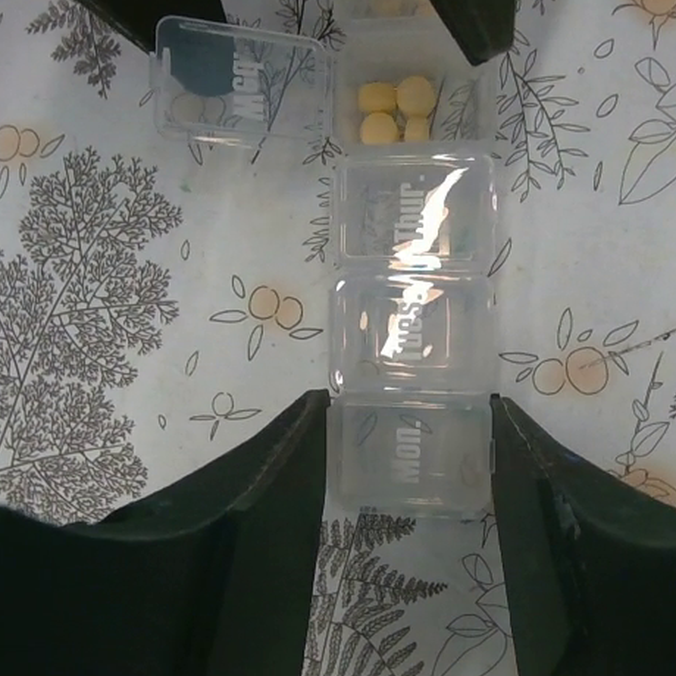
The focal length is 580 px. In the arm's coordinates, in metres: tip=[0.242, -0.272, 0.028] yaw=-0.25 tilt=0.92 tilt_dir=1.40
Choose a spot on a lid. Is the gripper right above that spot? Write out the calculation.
Lid: at (232, 84)
Spot straight below the gripper: (410, 408)
Gap right in the picture ≈ -0.049 m
Gap up in the picture ≈ 0.087 m
Picture right, in the arm's axes = (cos(yaw), sin(yaw)) = (cos(-0.25), sin(-0.25)) = (0.969, -0.247)
Picture up, in the arm's axes = (-sin(yaw), cos(yaw)) = (0.247, 0.969)
Move = gap right × picture right + gap up × picture up = -0.049 × (0.969, -0.247) + 0.087 × (0.247, 0.969) = (-0.026, 0.096) m
Target = tip + move = (0.242, -0.272) + (-0.026, 0.096) = (0.216, -0.176) m
Distance to move = √((-0.026)² + 0.096²) = 0.099 m
Lined up (within 0.02 m)? 0.099 ≥ 0.02, so no
